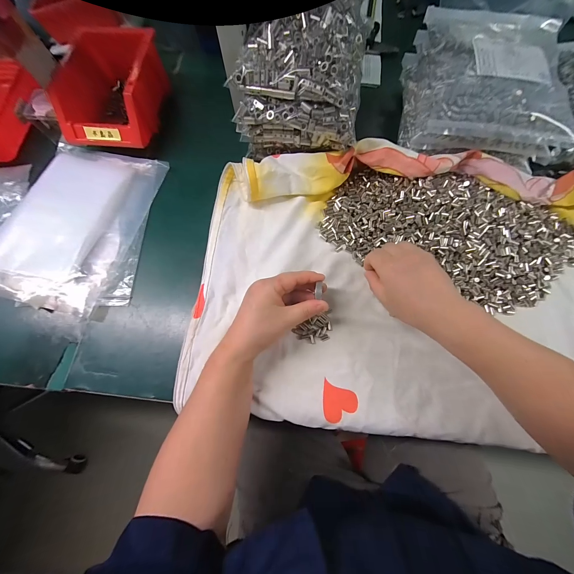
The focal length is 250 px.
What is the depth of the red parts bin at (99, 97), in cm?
39.0
